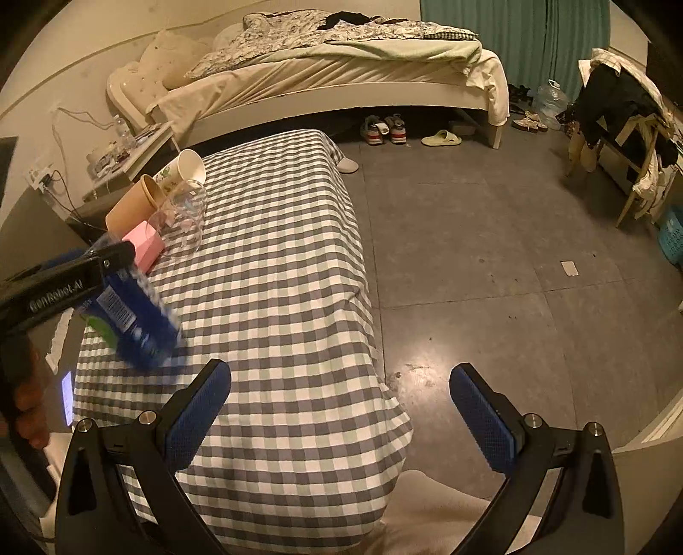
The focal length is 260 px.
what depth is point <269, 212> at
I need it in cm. 30.3
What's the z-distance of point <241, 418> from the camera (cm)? 18.0
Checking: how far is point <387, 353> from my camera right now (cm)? 71.8
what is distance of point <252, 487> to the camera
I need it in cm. 14.8
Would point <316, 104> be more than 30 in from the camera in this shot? yep
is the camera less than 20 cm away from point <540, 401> nope
